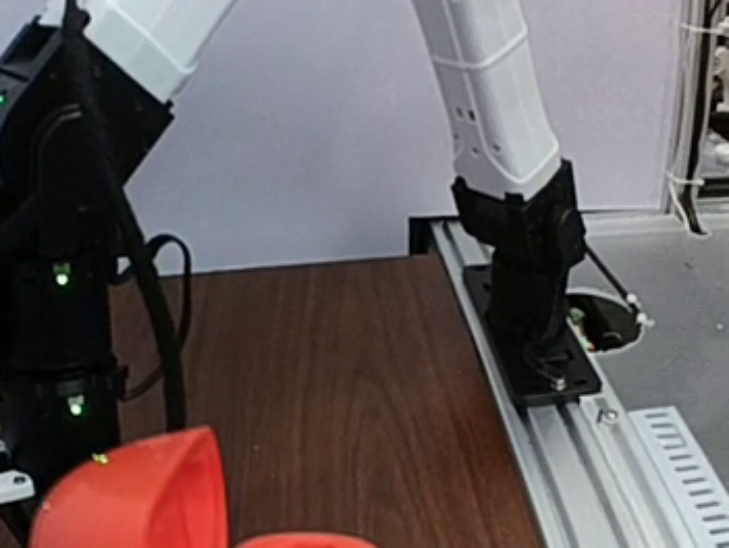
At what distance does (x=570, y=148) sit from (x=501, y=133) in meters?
0.317

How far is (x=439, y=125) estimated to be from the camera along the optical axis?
27.93 inches

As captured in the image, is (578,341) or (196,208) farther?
(196,208)

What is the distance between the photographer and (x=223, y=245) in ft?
2.468

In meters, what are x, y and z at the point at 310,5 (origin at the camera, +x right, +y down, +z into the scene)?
(-0.049, -0.261, 0.641)

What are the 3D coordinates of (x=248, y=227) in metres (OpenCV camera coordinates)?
(-0.125, -0.051, 0.745)

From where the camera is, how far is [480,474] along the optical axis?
17.10 inches

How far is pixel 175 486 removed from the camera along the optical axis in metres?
0.070

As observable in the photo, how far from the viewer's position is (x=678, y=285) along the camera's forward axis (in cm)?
62.2

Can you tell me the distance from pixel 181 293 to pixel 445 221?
297 millimetres

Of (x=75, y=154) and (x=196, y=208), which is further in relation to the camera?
(x=196, y=208)

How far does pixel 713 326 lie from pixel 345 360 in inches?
12.62

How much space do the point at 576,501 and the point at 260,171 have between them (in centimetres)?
46.5

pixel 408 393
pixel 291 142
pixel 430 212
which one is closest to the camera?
pixel 408 393

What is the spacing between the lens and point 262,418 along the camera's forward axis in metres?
0.490

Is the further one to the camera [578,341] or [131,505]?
[578,341]

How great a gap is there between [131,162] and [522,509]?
11.95 inches

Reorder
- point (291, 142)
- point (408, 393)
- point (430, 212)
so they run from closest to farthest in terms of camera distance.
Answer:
point (408, 393)
point (291, 142)
point (430, 212)

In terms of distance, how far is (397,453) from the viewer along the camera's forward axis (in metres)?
0.456

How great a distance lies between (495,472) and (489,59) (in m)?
0.257

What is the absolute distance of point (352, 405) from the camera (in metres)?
0.502

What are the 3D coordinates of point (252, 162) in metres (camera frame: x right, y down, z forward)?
(-0.116, -0.116, 0.712)

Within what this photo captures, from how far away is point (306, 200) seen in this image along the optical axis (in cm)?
73.6
